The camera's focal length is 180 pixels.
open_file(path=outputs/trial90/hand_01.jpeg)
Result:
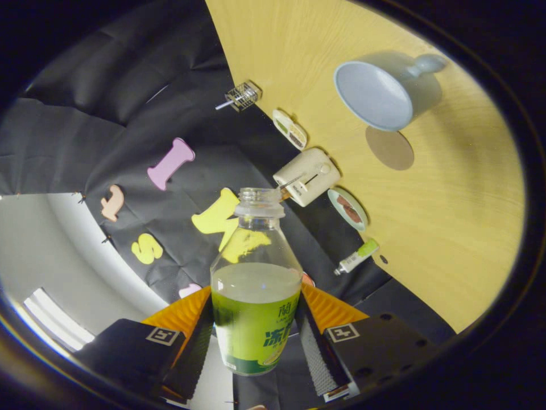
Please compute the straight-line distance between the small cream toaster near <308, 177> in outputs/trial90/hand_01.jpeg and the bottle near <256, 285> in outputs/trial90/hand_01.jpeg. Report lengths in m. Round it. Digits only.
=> 0.46
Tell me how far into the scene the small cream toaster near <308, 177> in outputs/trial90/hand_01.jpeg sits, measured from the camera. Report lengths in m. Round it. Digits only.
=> 0.52
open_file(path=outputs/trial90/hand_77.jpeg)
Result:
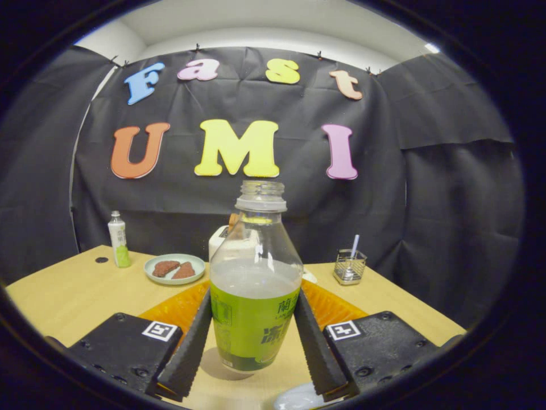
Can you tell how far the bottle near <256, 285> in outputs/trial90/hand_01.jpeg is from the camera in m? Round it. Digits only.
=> 0.09
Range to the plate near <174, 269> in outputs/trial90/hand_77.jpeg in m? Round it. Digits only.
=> 0.50
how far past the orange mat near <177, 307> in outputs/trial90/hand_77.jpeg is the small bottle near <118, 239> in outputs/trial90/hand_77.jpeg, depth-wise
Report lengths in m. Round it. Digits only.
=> 0.34
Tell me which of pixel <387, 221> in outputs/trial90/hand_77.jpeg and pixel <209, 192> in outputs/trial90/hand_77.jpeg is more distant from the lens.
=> pixel <387, 221> in outputs/trial90/hand_77.jpeg
